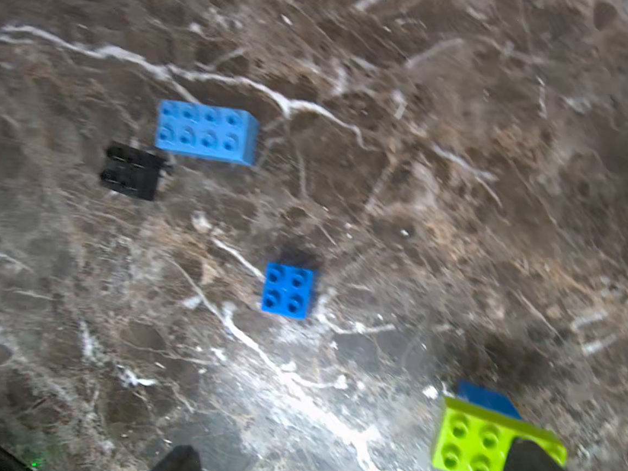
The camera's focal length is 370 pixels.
The distance from the camera to point (x=89, y=312) exceeds that to point (x=596, y=422) by 9.0 centimetres.
The photo places point (x=444, y=66) at a depth of 25.0 centimetres.
The photo places point (x=136, y=168) at a depth of 27.9 centimetres.
The distance separating point (x=627, y=160) and point (x=444, y=66) is roughly 13.4 centimetres.
